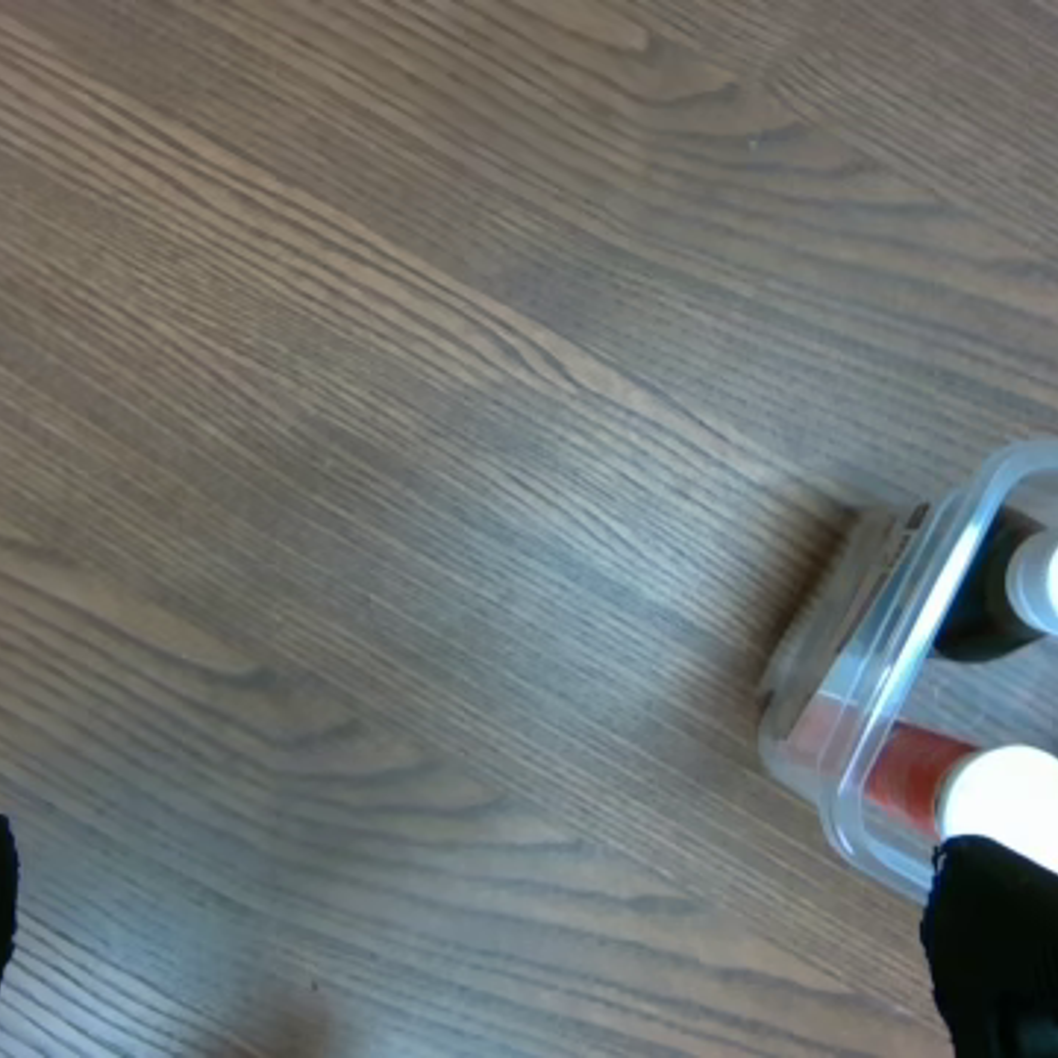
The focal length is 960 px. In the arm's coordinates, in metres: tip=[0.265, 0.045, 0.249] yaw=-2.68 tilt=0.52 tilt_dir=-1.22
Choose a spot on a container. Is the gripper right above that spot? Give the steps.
Container: at (859, 680)
Where the gripper would land: (421, 663)
Offset right in the picture ≈ 0.124 m
Offset up in the picture ≈ 0.002 m
Picture right, in the arm's axes = (cos(yaw), sin(yaw)) = (cos(-2.68), sin(-2.68)) = (-0.895, -0.445)
Picture up, in the arm's axes = (-sin(yaw), cos(yaw)) = (0.445, -0.895)
Move = offset right · picture right + offset up · picture up = 0.124 · (-0.895, -0.445) + 0.002 · (0.445, -0.895) = (-0.110, -0.057) m
New position = tip + move = (0.265, 0.045) + (-0.110, -0.057) = (0.155, -0.012) m
Distance to move = √((-0.110)² + (-0.057)²) = 0.124 m
Lined up (within 0.02 m)? 0.124 ≥ 0.02, so no
